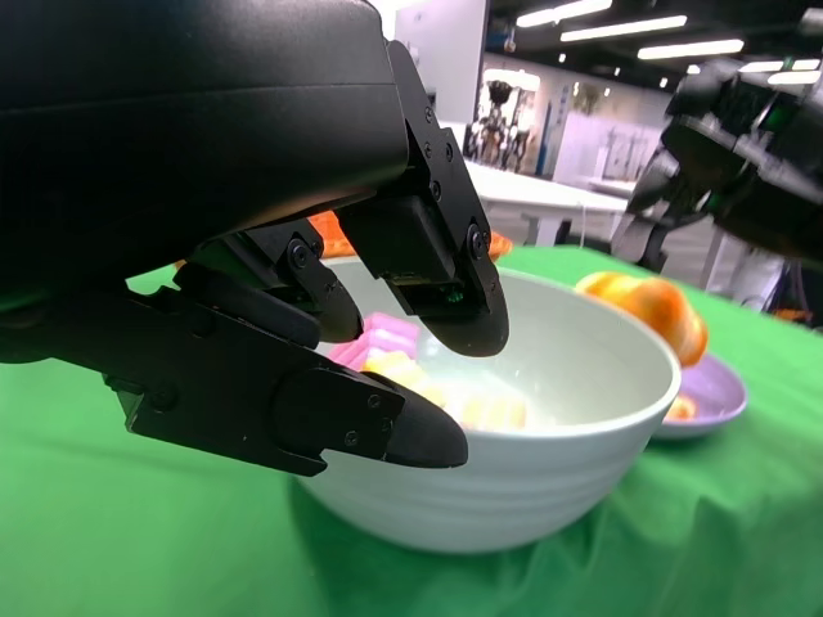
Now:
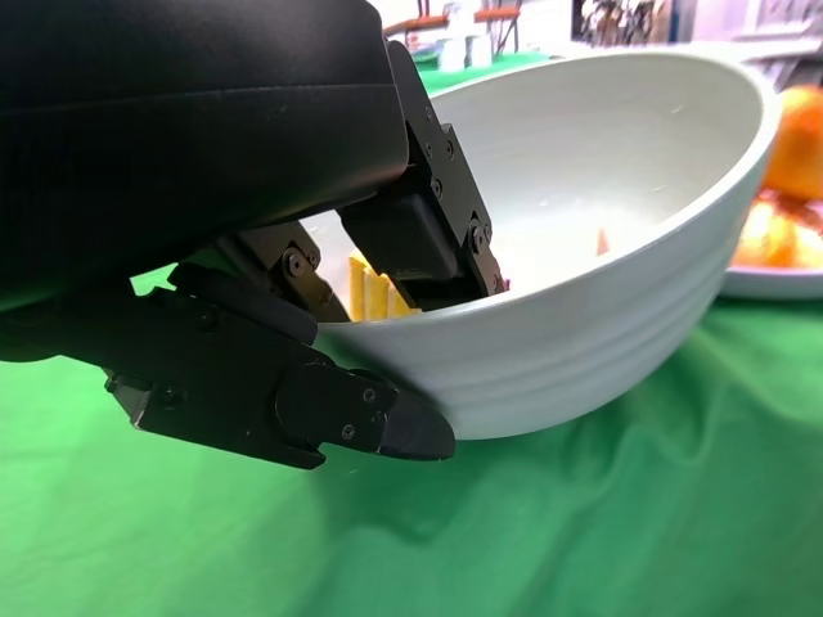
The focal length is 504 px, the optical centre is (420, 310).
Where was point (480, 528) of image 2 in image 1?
out of view
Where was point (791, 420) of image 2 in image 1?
[649, 540]
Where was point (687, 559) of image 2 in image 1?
out of view
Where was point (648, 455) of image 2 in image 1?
[552, 565]
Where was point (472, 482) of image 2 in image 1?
[415, 586]
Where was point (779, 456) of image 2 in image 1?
[643, 569]
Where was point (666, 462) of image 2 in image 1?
[566, 571]
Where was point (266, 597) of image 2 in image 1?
out of view
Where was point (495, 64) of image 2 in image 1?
hidden
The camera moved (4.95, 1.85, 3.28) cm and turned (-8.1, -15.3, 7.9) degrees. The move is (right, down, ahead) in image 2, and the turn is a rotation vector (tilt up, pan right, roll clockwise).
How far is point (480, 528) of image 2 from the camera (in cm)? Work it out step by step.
Same point in image 1: out of view, so can't triangulate
Depth ≈ 16.5 cm
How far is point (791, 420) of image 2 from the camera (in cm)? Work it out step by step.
Same point in image 1: (649, 540)
Lens distortion: small
Corrected for the turn = (649, 540) rotated by (8.1, 15.3, -7.9) degrees = (850, 445)
Parallax in x = 850 - 791 = 59 px
Pixels from centre = 850 - 420 = 430 px
Depth = (focal length × move right - pixels from centre × move ahead) / parallax = (504 × 4.95 - 430 × 3.28) / 59 = (2494.8 - 1410.4) / 59 = 1084.4 / 59 = 18.4 cm
